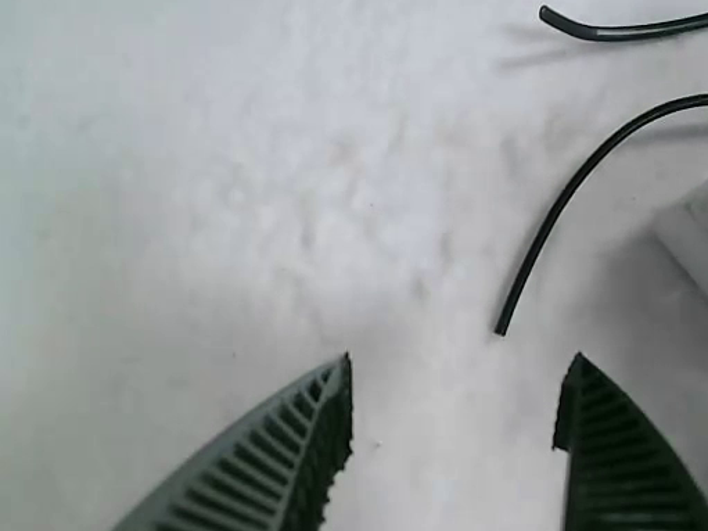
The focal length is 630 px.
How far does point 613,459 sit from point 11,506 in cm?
15.4

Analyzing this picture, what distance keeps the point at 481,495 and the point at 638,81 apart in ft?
0.418

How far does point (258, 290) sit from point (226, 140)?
0.050 meters

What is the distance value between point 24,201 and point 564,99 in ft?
0.550

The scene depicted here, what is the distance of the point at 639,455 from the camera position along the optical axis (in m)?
0.097

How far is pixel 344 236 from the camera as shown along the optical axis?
0.183 metres

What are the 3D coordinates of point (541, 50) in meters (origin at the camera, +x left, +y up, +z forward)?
(-0.058, 0.066, 0.192)

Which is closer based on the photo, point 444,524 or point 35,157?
point 444,524

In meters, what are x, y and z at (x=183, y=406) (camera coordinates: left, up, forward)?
(0.046, -0.038, 0.173)

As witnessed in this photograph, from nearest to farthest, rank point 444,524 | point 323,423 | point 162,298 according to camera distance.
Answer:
1. point 323,423
2. point 444,524
3. point 162,298

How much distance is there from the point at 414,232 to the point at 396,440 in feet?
0.189

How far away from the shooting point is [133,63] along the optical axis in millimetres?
208

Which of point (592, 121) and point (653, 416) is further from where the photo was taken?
point (592, 121)

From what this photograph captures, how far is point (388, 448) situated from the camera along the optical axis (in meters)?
0.165

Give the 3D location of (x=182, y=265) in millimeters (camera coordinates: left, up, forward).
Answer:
(50, 0, 186)

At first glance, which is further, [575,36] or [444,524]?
[575,36]

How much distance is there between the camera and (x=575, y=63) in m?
0.189

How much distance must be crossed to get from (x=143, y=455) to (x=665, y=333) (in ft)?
0.466

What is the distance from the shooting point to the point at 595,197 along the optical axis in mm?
177

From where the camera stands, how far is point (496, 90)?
0.190m

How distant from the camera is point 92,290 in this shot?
18.7cm

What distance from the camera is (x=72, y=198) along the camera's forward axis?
7.72 inches

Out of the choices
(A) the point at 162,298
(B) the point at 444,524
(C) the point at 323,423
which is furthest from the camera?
(A) the point at 162,298
